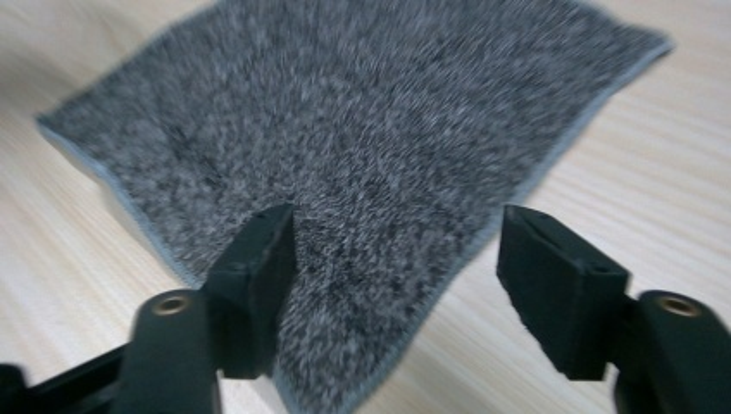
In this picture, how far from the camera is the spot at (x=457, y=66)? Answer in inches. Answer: ~8.9 inches.
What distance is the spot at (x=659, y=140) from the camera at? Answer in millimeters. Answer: ~185 millimeters.
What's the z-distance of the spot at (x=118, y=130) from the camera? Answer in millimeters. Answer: ~228 millimeters.
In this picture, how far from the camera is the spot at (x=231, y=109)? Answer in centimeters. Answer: ~22.6 centimeters.
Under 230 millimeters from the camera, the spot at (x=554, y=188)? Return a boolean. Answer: True
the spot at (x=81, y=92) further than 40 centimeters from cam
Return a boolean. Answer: False
